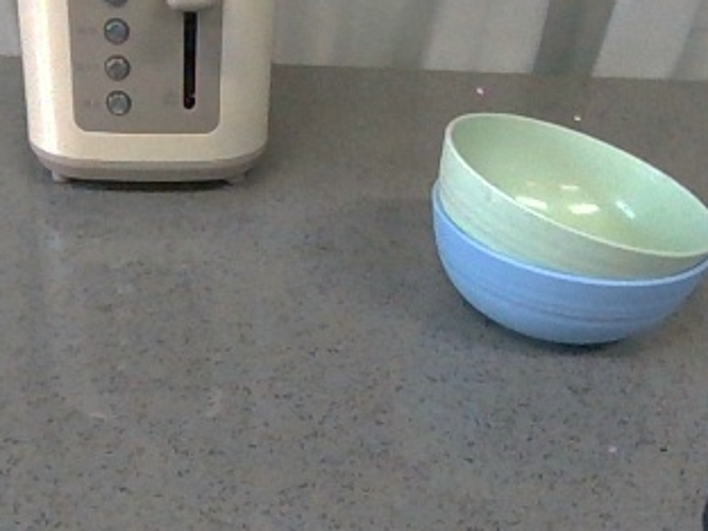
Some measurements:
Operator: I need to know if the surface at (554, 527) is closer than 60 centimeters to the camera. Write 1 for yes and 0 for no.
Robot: 1
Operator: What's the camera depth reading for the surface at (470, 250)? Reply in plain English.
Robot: About 43.8 centimeters from the camera.
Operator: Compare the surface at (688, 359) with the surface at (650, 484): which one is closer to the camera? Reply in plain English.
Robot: Pretty sure it's the surface at (650, 484).
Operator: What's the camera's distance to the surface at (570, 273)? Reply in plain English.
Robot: 41.0 centimeters or so.
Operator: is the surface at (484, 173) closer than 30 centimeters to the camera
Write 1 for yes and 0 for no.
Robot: 0
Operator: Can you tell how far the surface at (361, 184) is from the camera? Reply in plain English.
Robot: Estimated at 59.6 centimeters.
